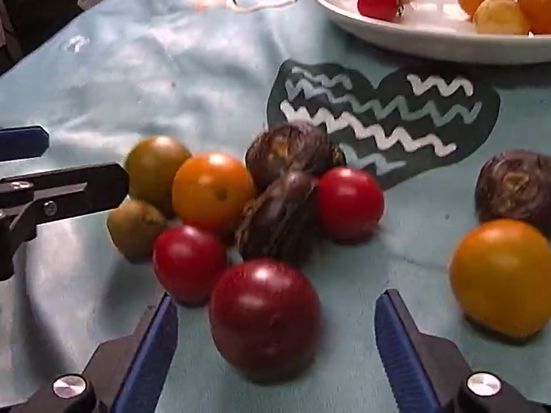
From the camera's view, relative to the dark brown wrinkled fruit at (522, 188), the dark red round tomato at (265, 317) is on the left.
The side of the image the dark red round tomato at (265, 317) must move toward to reach the white oval plate at (464, 38) is the right.
With respect to the large orange-yellow fruit at (504, 279), the dark red round tomato at (265, 317) is positioned to the left in the frame.
the large orange-yellow fruit at (504, 279) is the destination; in depth from the camera, the white oval plate at (464, 38) goes closer
